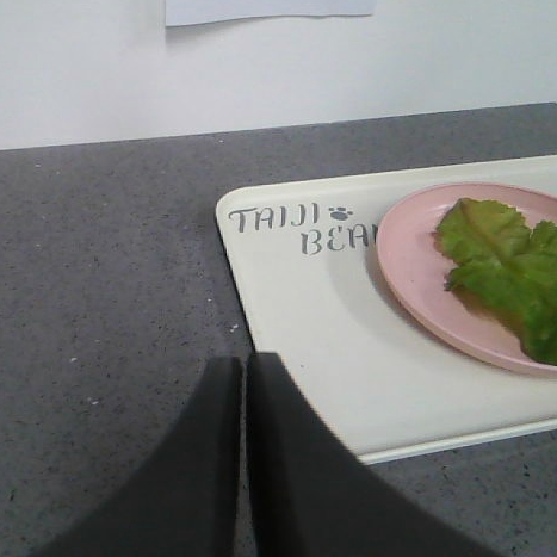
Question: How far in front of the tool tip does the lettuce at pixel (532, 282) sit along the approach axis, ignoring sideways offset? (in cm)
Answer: 28.4 cm.

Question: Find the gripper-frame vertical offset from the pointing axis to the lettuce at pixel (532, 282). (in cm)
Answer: Down by 11.0 cm.

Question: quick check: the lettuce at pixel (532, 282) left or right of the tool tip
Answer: Right.

